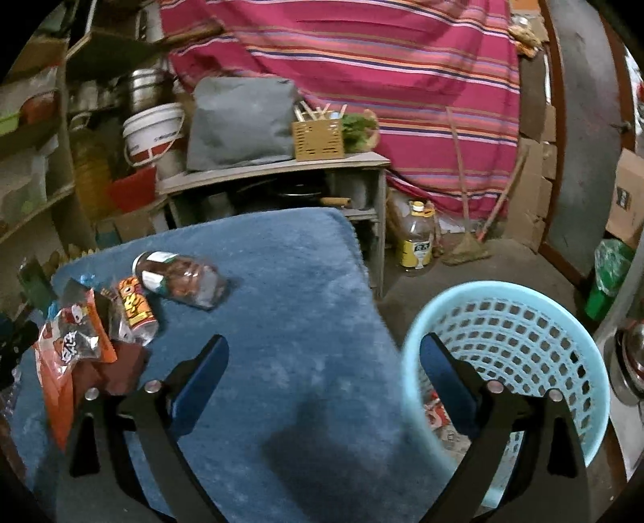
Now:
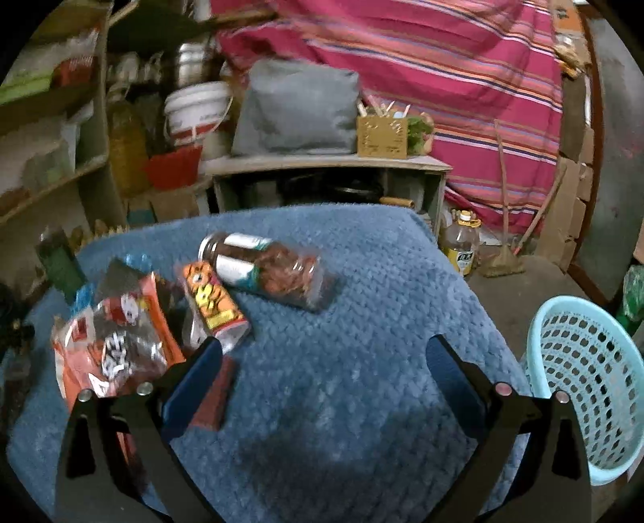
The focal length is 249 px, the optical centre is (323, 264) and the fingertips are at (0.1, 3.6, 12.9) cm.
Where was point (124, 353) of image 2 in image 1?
[74, 344]
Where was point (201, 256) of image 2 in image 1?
[134, 271]
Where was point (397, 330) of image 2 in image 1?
[263, 324]
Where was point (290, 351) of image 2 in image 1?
[185, 341]
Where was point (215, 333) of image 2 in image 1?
[134, 329]
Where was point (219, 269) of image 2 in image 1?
[144, 281]
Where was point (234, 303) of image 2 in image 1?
[148, 307]
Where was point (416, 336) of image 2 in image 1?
[277, 329]
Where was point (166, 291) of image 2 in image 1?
[107, 300]
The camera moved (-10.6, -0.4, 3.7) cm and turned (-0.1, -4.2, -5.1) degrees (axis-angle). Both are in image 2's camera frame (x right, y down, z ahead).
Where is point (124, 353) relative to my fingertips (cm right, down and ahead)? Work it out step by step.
Same point in image 1: (74, 344)
Lens distortion: too large to triangulate
Depth by eye ≈ 12.1 cm
Right of the camera ≈ -13.6 cm
Down from the camera ≈ 6.1 cm
Offset = (right, down, depth) - fingertips = (-13.6, 6.1, 12.1) - (0.1, 3.6, 12.9) = (-13.7, 2.5, -0.8) cm
Between the fingers? no
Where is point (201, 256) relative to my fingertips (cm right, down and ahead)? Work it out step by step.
Same point in image 1: (134, 271)
Lens distortion: too large to triangulate
Depth by eye ≈ 25.0 cm
Right of the camera ≈ -13.4 cm
Down from the camera ≈ -0.8 cm
Offset = (right, down, depth) - fingertips = (-13.4, -0.8, 25.0) - (0.1, 3.6, 12.9) = (-13.5, -4.4, 12.1) cm
Between the fingers? no
